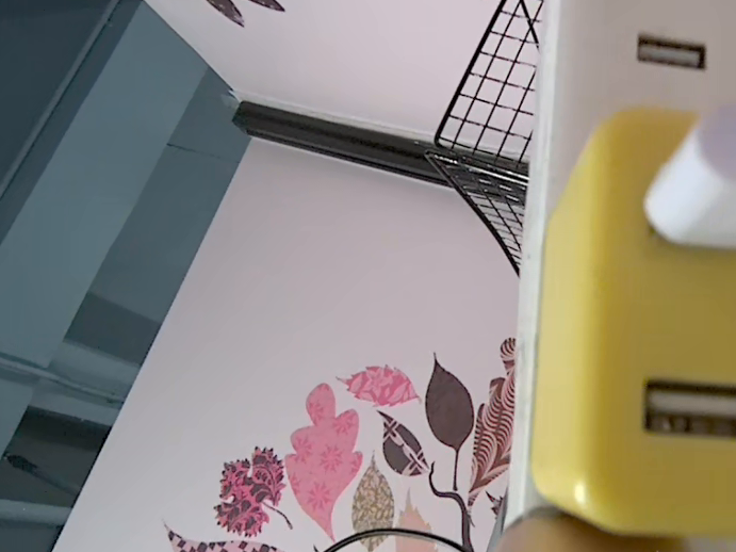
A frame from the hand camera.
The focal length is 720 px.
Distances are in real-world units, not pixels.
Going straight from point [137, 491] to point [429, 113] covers 49.0 centimeters.
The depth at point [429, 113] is 77.3 centimeters.
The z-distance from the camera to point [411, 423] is 75.4 centimeters.
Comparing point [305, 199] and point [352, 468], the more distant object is point [305, 199].
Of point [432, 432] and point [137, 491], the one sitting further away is point [137, 491].
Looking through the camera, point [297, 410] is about 81.7 centimeters away.
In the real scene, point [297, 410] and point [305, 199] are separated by 23.5 centimeters, point to point.
